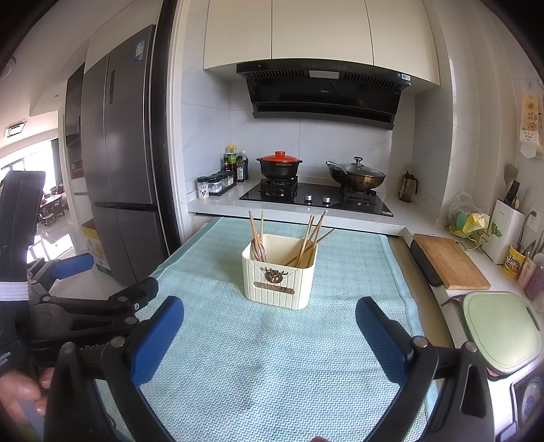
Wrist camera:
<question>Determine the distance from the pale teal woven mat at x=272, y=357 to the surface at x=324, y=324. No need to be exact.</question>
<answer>approximately 147 mm</answer>
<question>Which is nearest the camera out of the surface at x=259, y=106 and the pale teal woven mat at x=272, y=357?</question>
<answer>the pale teal woven mat at x=272, y=357</answer>
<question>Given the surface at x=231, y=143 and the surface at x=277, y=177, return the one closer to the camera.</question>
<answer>the surface at x=277, y=177</answer>
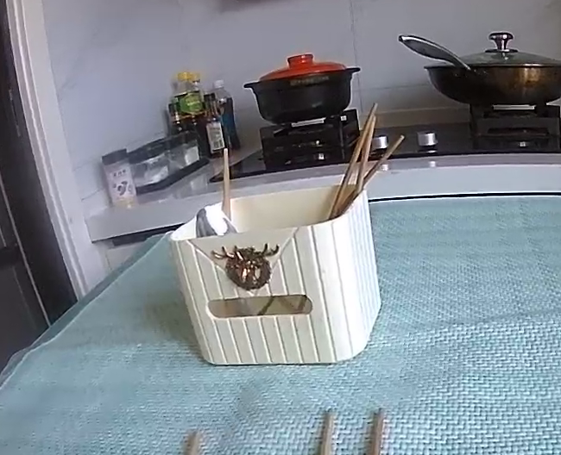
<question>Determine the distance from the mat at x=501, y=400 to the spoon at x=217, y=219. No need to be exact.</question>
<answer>approximately 320 mm</answer>
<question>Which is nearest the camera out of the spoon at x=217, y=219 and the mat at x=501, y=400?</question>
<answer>the mat</answer>
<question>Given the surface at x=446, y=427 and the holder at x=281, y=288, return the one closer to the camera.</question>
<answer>the surface at x=446, y=427</answer>
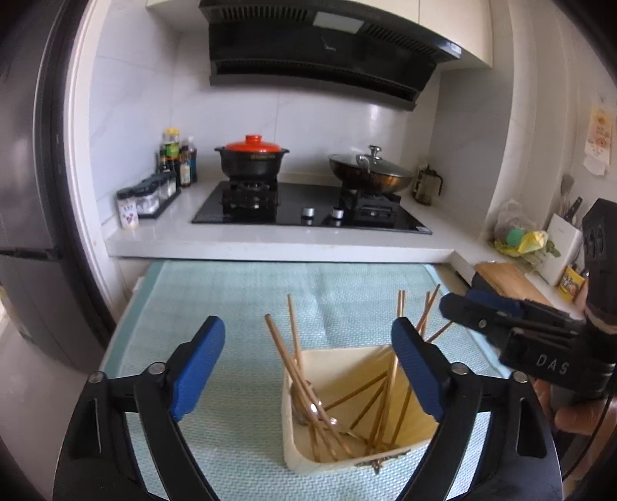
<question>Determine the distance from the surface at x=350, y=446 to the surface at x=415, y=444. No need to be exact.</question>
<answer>approximately 118 mm</answer>
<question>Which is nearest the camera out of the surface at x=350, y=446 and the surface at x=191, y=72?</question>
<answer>the surface at x=350, y=446</answer>
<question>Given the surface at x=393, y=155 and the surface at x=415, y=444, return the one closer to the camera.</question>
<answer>the surface at x=415, y=444</answer>
